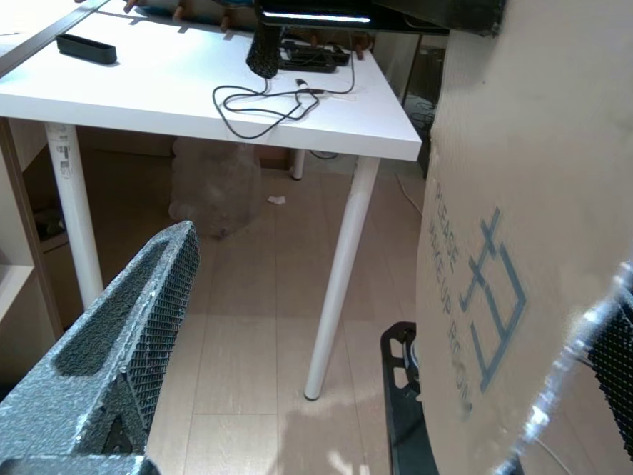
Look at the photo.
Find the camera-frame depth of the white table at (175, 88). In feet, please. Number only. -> 2.3
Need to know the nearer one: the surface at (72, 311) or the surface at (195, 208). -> surface at (72, 311)
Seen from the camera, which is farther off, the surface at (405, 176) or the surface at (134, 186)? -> surface at (405, 176)
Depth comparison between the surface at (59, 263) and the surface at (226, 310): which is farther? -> surface at (226, 310)
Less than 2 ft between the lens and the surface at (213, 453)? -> no
